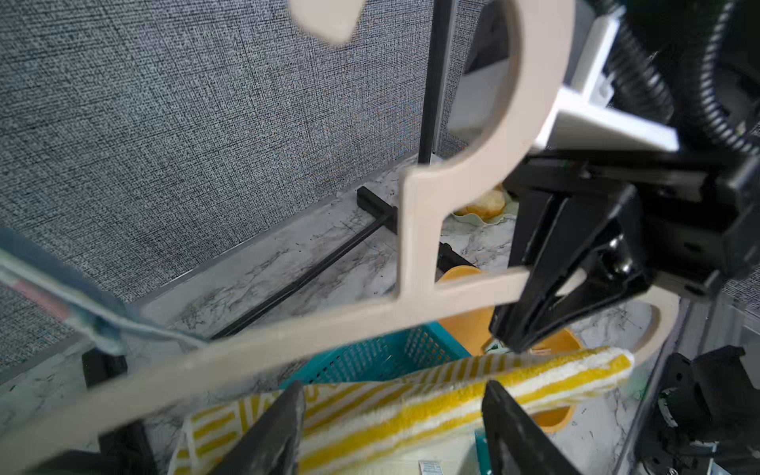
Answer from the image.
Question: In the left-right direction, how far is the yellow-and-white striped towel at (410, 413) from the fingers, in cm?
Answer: Right 1.2 centimeters.

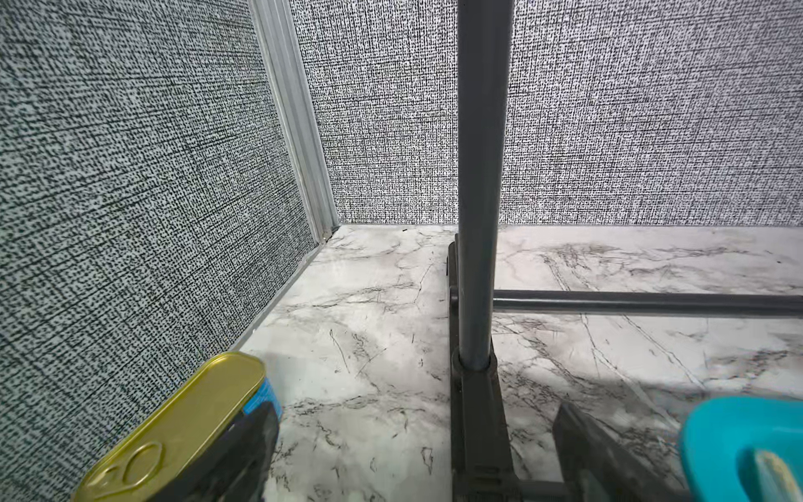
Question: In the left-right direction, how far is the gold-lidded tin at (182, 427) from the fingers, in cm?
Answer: Left 13.4 centimeters.

